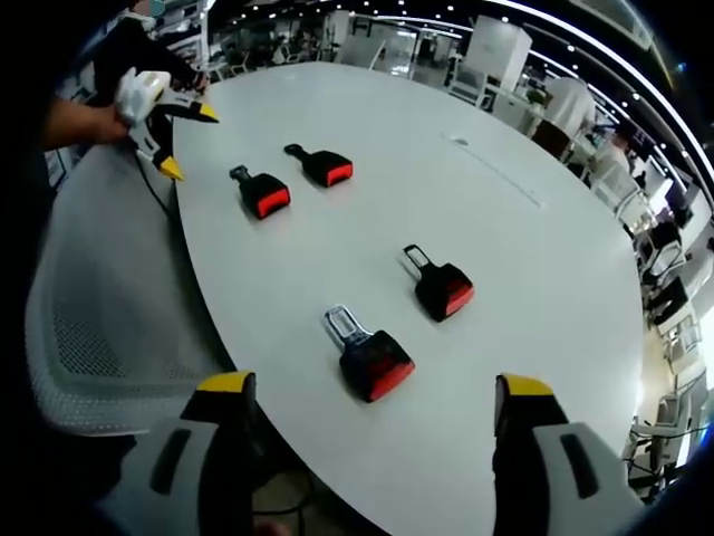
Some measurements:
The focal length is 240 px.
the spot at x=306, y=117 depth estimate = 47.1 centimeters
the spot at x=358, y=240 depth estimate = 26.9 centimeters
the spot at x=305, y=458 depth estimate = 14.3 centimeters
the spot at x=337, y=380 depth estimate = 18.5 centimeters
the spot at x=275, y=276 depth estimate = 23.2 centimeters
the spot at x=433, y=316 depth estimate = 22.5 centimeters
